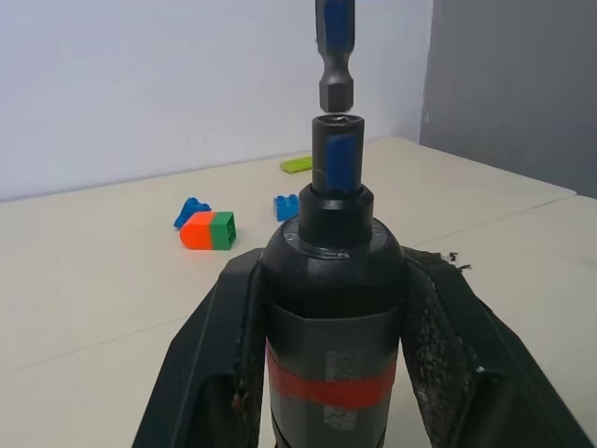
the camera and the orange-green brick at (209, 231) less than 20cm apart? No.
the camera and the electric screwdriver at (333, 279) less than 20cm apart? Yes.
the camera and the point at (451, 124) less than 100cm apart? Yes.
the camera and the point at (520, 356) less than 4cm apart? No.
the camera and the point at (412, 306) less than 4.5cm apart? No.
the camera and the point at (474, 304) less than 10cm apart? Yes.
